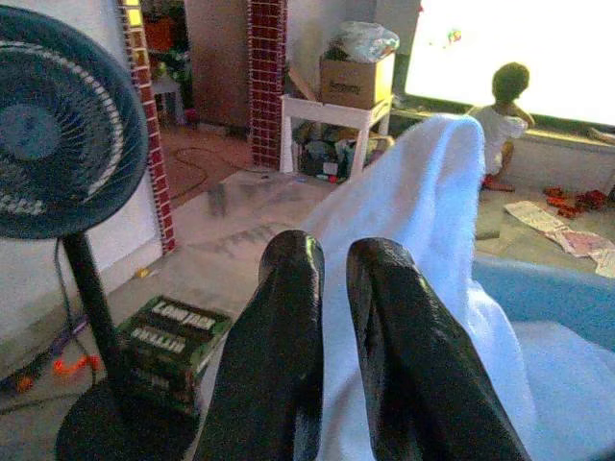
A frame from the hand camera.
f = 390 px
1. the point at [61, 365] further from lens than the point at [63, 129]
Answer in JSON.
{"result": true}
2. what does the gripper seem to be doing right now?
Handling or lifting a pale blue cloth.
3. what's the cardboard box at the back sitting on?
The cardboard box is on a small white table.
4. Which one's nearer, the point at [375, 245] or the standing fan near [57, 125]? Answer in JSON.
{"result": "point at [375, 245]"}
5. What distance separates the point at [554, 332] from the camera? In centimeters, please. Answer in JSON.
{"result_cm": 31.9}
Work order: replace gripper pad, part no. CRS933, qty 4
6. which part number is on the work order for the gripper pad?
The part number is CRS933.
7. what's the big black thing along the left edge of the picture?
It's a standing fan with a round black head on a pole.
